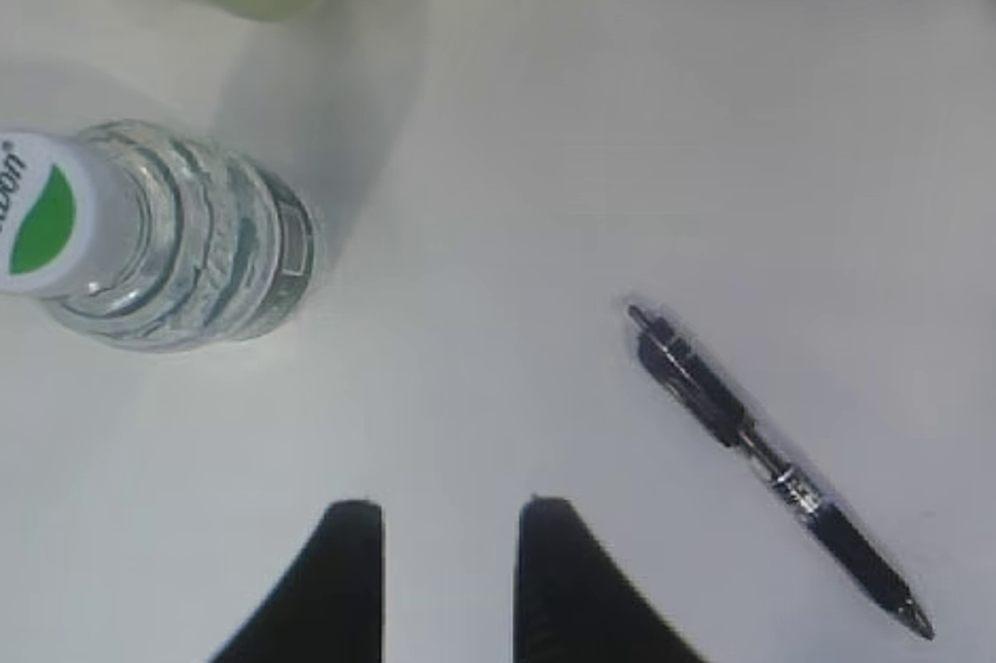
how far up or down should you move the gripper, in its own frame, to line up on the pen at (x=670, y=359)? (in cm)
7.3 down
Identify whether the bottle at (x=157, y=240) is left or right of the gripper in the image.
left
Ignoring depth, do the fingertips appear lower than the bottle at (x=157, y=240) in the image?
yes
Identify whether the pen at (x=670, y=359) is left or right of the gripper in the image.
right
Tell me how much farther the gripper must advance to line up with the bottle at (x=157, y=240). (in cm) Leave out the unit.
10.9
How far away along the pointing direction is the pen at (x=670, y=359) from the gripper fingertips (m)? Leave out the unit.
0.224
